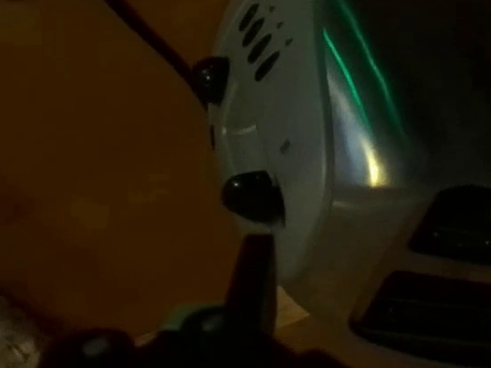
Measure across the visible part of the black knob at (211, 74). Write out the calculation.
Physical span ≈ 2.4 cm
Edge pixels: (211, 56), (211, 104)
Span in the image = 104 - 56 = 48 px
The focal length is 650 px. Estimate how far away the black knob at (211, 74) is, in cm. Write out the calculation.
Depth = focal length × physical span / span in the image = 650 × 2.4 / 48 = 32.5 cm
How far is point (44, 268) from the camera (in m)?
0.46
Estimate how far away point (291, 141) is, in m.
0.26
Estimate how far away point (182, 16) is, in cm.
36.7
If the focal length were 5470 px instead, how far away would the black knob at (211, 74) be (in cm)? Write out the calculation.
Depth = focal length × physical span / span in the image = 5470 × 2.4 / 48 = 273.5 cm
